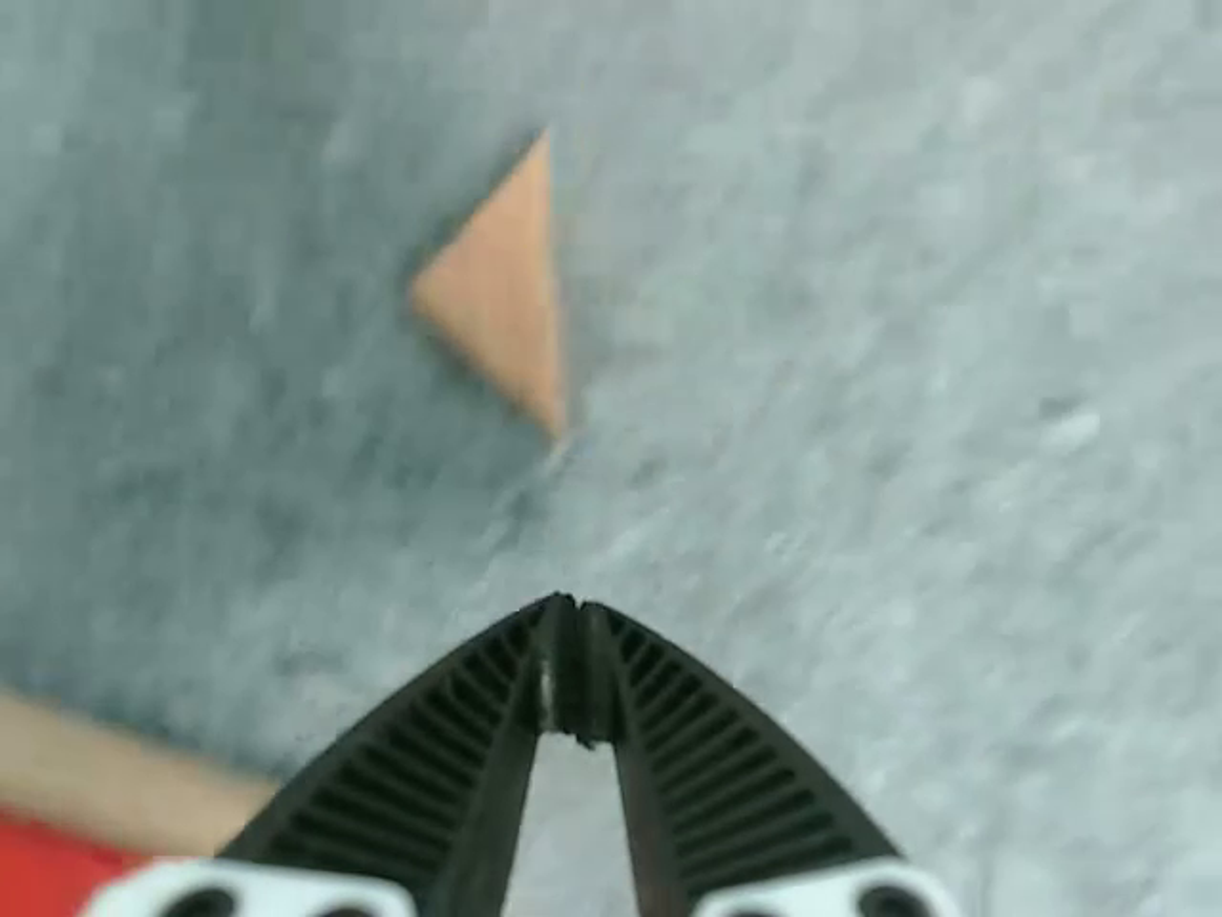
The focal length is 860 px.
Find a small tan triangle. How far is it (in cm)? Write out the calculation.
Pixel: (501, 295)
Edge pixels: (411, 295), (557, 284)
Size in the image = √((557 − 411)² + (295 − 284)²) = 146 px
True size ≈ 2.6 cm
Depth = focal length × true size / size in the image = 860 × 2.6 / 146 = 15.3 cm
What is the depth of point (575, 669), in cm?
11.7
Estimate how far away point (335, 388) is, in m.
0.153
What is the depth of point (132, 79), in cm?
15.2
